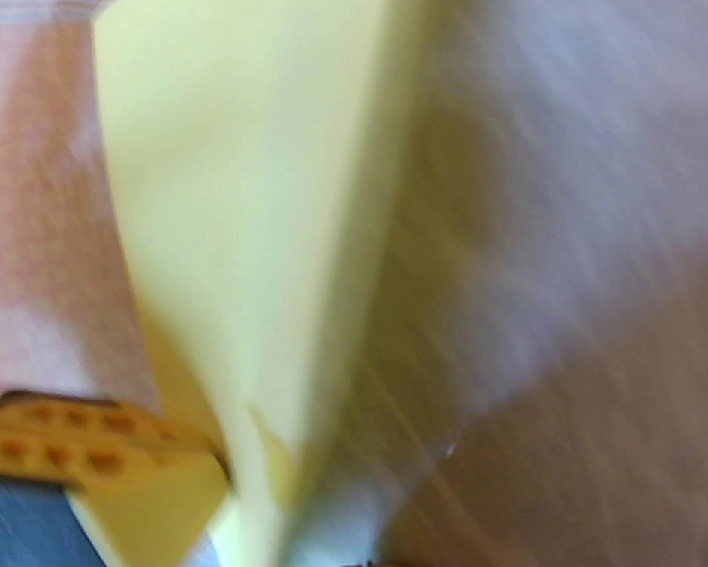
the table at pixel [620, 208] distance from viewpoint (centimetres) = 5.0
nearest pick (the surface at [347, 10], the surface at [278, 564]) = surface at [347, 10]
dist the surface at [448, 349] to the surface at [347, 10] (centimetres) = 5.3
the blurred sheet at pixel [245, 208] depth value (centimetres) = 9.0
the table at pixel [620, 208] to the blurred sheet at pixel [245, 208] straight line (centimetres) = 6.4
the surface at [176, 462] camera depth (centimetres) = 10.0
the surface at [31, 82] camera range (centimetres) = 18.4
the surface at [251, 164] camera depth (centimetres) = 8.7
